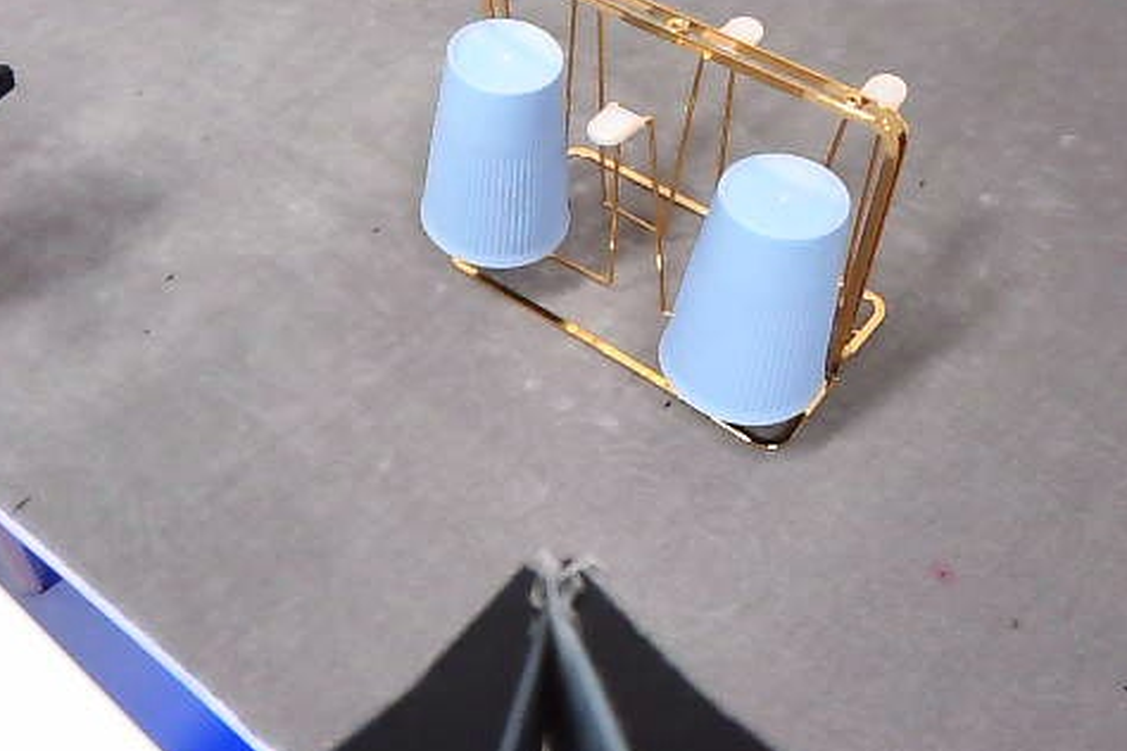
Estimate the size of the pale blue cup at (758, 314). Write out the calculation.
Actual span ~ 12.5 cm
Edges: (722, 420), (812, 162)
Span in pixels = sqrt((812 - 722)**2 + (420 - 162)**2) = 273 px
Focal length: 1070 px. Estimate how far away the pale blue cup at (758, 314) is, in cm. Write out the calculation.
Depth = focal length * actual span / span in pixels = 1070 * 12.5 / 273 = 49.0 cm
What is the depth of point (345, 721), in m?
0.465
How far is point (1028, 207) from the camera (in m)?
0.646
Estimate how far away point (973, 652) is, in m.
0.480
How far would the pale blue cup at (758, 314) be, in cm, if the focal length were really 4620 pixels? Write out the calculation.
Depth = focal length * actual span / span in pixels = 4620 * 12.5 / 273 = 211.5 cm
